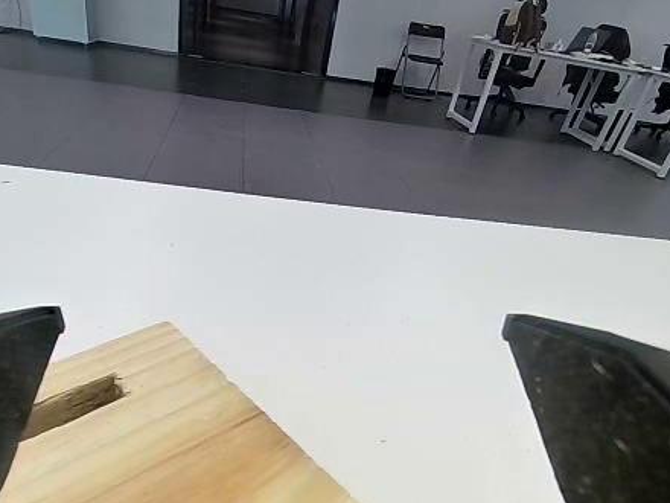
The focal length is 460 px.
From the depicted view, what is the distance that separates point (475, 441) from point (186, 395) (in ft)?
0.438

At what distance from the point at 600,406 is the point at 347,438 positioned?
140 mm

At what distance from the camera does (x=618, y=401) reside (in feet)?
0.227

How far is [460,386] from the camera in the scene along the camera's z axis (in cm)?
24.3

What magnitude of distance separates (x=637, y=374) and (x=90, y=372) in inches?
6.42

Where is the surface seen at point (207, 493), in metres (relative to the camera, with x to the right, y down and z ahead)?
(-0.037, 0.071, 0.127)

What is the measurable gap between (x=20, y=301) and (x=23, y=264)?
37 mm

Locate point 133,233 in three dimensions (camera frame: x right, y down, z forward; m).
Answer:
(-0.140, -0.012, 0.310)

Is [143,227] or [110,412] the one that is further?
[143,227]

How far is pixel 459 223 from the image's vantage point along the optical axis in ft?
1.500

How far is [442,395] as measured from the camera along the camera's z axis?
234 millimetres

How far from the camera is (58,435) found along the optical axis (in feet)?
0.439

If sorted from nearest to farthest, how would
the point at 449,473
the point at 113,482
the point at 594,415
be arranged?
the point at 594,415 → the point at 113,482 → the point at 449,473

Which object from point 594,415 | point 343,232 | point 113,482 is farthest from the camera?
point 343,232

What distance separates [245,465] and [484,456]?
4.65 inches

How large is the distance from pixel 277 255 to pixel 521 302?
17.6 centimetres

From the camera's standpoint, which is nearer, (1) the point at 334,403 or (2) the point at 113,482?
(2) the point at 113,482

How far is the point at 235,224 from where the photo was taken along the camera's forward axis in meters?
0.354

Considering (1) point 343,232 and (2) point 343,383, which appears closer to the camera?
(2) point 343,383

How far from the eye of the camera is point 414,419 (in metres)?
0.215

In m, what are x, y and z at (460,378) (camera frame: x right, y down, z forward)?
(0.066, 0.068, 0.249)

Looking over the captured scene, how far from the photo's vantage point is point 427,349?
26.7 cm

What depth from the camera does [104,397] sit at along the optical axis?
159mm
